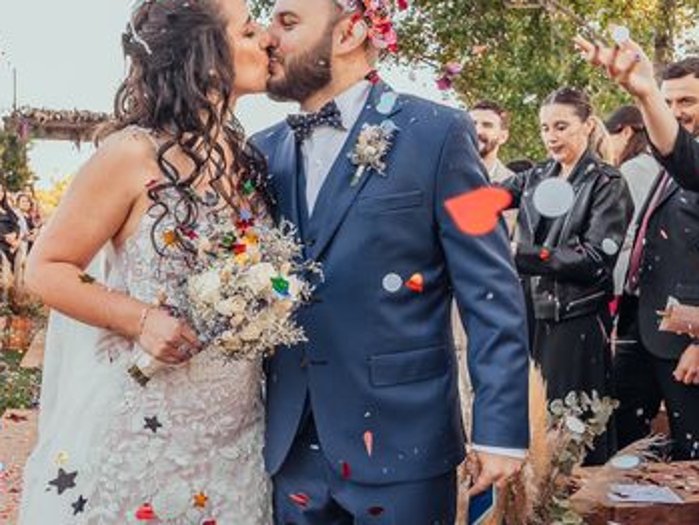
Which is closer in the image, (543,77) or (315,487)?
(315,487)

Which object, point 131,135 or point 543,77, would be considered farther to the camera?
point 543,77

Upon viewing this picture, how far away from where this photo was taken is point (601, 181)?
4602 mm

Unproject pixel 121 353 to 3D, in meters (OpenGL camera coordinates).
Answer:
(-0.59, -0.24, -2.39)

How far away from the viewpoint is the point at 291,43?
2.51 meters

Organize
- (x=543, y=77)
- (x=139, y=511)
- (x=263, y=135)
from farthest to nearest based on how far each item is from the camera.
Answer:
(x=543, y=77) → (x=263, y=135) → (x=139, y=511)

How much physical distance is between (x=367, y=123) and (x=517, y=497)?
171 cm

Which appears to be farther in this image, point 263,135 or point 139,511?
point 263,135

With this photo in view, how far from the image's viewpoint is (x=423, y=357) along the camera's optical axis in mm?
2361

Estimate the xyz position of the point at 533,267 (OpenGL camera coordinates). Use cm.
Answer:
(87, -3, -448)

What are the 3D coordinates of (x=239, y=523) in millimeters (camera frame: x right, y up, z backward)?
(-293, -695, -2430)

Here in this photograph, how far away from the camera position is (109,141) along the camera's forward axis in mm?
2320

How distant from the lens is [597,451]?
15.3ft

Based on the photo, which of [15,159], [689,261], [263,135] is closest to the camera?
[263,135]

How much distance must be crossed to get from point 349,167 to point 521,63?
961 cm

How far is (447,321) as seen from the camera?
2.45m

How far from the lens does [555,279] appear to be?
4486 mm

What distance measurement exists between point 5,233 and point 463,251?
436 inches

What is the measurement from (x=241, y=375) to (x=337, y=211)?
495mm

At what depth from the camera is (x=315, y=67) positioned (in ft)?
8.15

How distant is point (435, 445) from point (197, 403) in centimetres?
62

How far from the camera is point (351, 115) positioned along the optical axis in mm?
2472

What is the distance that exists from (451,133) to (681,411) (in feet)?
8.51
